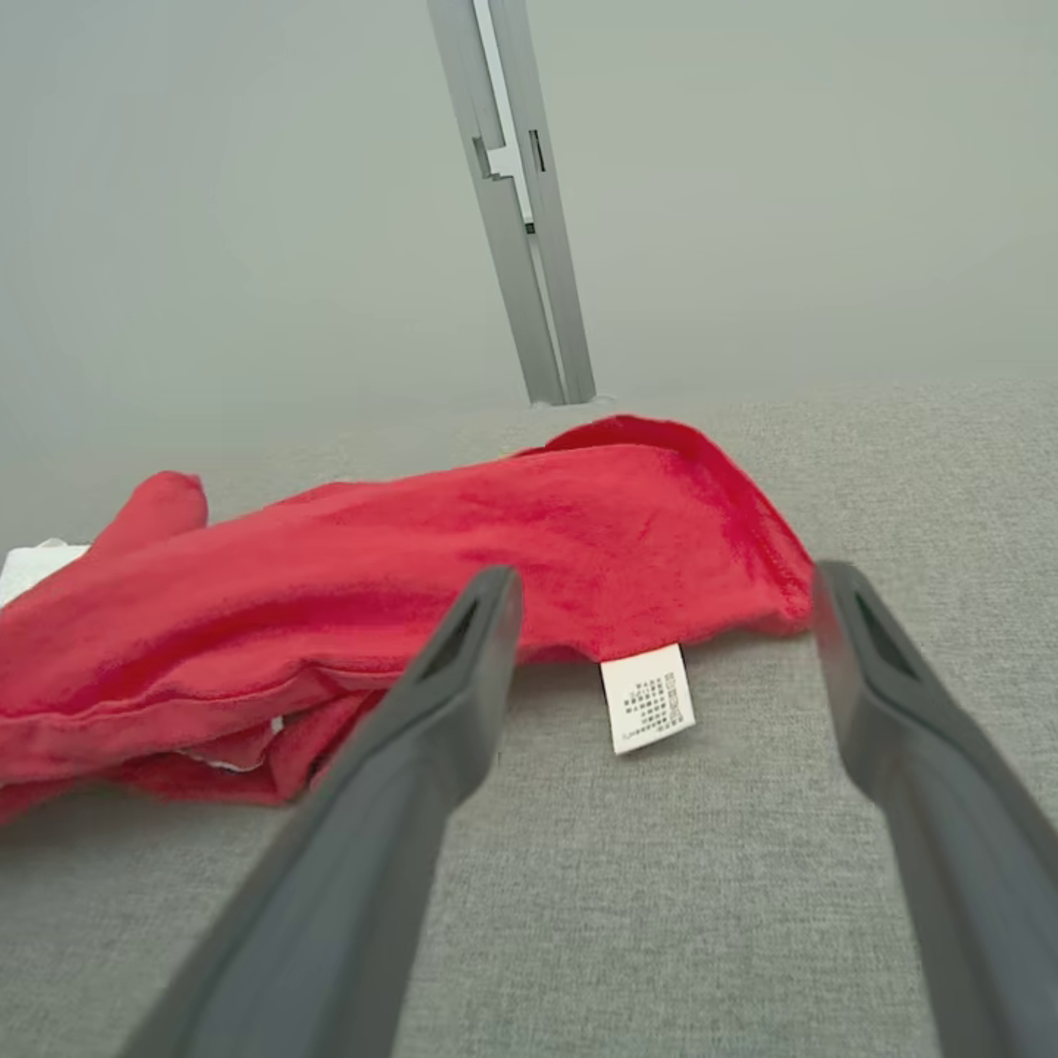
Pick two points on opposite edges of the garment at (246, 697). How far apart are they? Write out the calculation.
Actual span ≈ 8.8 cm
Opposite edges: (213, 527), (267, 802)
Span in pixels = √((267 - 213)² + (802 - 527)²) = 280 px
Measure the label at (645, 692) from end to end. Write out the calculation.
Actual span ≈ 2.8 cm
Opposite edges: (638, 656), (656, 741)
Span in pixels = √((656 - 638)² + (741 - 656)²) = 87 px
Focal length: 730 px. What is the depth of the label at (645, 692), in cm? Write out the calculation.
Distance = focal length × actual span / span in pixels = 730 × 2.8 / 87 = 23.5 cm
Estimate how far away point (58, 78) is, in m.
0.66
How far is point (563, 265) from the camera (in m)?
0.72
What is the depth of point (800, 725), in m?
0.22
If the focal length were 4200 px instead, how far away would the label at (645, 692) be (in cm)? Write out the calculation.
Distance = focal length × actual span / span in pixels = 4200 × 2.8 / 87 = 135.2 cm
